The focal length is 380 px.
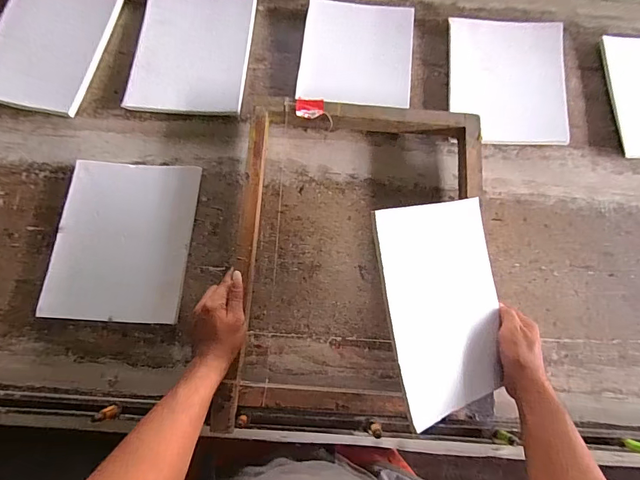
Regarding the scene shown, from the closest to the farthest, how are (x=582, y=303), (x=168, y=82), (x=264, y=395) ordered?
(x=264, y=395)
(x=582, y=303)
(x=168, y=82)

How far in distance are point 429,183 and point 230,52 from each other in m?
0.45

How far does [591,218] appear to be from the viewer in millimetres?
675

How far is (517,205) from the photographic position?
0.68m

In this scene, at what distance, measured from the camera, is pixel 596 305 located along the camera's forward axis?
638 mm

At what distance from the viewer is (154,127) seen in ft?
2.29

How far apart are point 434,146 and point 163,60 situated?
531 millimetres

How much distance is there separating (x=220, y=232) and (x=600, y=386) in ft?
2.18

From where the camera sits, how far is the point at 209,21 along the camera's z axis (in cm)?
74.0

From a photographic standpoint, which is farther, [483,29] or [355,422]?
[483,29]

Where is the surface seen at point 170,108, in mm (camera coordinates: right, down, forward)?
(-275, -241, 701)

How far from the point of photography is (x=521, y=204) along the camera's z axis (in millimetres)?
684

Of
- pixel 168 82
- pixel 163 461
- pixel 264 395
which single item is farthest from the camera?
pixel 168 82

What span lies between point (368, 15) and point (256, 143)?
352 millimetres

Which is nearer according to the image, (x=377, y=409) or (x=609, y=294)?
(x=377, y=409)

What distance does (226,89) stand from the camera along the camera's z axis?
716 millimetres

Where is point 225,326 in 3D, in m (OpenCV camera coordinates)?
(-0.132, 0.122, 0.536)

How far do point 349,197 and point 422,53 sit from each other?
335 millimetres

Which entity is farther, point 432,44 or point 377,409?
point 432,44

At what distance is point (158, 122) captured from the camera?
0.70m

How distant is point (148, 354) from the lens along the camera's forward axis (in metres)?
0.60

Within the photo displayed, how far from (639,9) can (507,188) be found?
52.2cm

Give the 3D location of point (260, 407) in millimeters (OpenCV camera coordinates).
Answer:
(-86, 239, 546)
